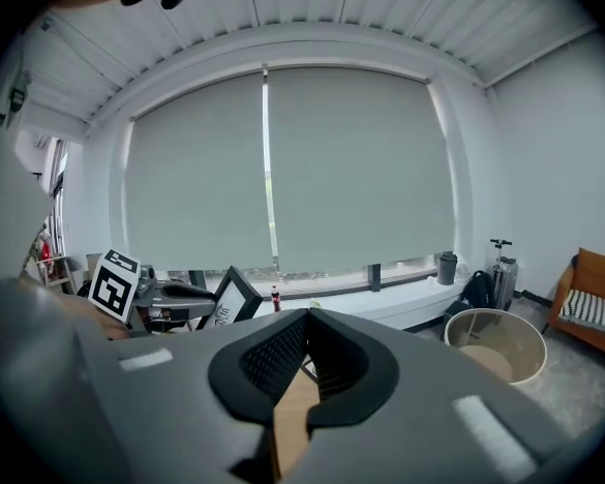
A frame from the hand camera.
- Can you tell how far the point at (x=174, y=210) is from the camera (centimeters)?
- 119.9 centimeters.
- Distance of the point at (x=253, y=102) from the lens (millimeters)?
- 1052 millimeters.
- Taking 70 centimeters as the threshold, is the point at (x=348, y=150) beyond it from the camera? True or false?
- True.
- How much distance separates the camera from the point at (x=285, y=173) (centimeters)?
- 114.6 centimeters.
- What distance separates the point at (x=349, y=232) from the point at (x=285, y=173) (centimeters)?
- 67.7 centimeters.
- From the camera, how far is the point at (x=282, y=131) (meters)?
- 1.095 meters.
